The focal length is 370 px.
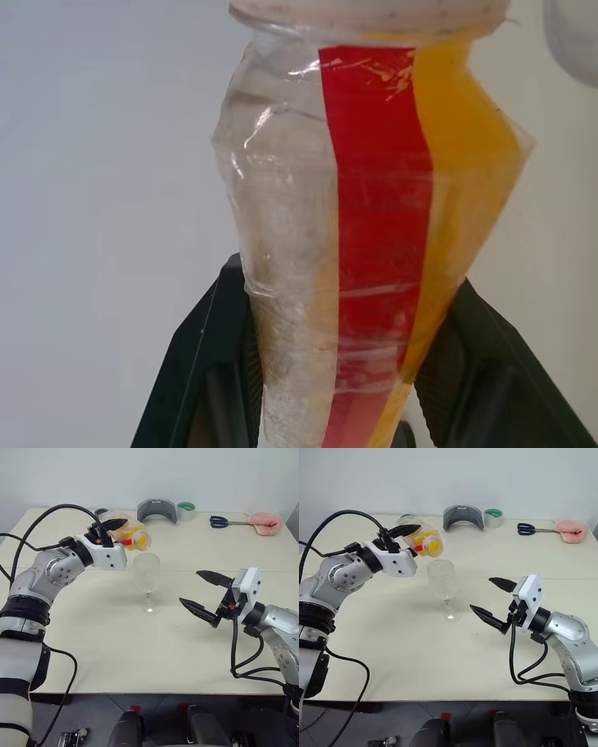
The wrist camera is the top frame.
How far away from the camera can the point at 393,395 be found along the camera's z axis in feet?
0.242

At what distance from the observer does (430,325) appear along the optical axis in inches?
2.57

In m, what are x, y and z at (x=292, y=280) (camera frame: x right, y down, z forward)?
(-0.001, 0.009, 0.063)

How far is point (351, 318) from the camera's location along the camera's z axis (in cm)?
6.3

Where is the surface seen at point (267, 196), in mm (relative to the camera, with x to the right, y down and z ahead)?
(-5, -5, 61)

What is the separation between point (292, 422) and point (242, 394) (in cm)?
2.5

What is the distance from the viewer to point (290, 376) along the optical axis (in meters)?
0.073

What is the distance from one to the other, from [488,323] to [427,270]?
0.016 m

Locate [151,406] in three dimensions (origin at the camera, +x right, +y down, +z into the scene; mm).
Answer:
(-23, 28, 56)

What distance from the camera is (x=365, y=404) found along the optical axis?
7.4 centimetres

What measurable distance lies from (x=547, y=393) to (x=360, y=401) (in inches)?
1.29

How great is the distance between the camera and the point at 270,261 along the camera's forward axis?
0.064 m

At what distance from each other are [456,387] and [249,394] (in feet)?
0.121

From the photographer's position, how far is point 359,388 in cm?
7.1

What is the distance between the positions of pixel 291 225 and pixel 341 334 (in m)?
0.022

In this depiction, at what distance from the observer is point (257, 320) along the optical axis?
0.069 meters

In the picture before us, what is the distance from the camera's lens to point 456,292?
0.066m
